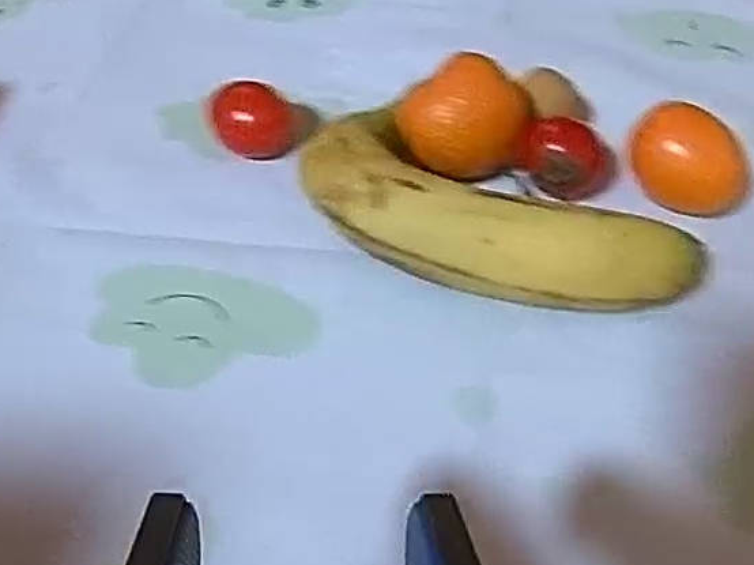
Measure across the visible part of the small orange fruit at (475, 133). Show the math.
Real span: about 3.7 cm
Edges: (430, 76), (503, 167)
Apparent span = sqrt((503 - 430)^2 + (167 - 76)^2) = 117 px
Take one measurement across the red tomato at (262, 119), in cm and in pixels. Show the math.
Real span: about 2.9 cm
Edges: (211, 119), (296, 119)
Apparent span = 296 - 211 = 85 px
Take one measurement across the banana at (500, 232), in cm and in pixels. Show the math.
Real span: about 11.6 cm
Edges: (303, 152), (667, 300)
Apparent span = sqrt((667 - 303)^2 + (300 - 152)^2) = 393 px
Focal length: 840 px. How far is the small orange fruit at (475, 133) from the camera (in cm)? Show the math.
Depth = focal length * real span / apparent span = 840 * 3.7 / 117 = 26.6 cm
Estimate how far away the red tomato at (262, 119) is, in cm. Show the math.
Depth = focal length * real span / apparent span = 840 * 2.9 / 85 = 28.7 cm
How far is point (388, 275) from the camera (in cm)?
24.9
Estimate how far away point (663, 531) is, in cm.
18.2
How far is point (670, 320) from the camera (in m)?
0.22
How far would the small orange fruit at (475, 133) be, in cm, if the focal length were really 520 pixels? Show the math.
Depth = focal length * real span / apparent span = 520 * 3.7 / 117 = 16.4 cm
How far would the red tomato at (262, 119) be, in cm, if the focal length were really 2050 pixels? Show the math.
Depth = focal length * real span / apparent span = 2050 * 2.9 / 85 = 69.9 cm
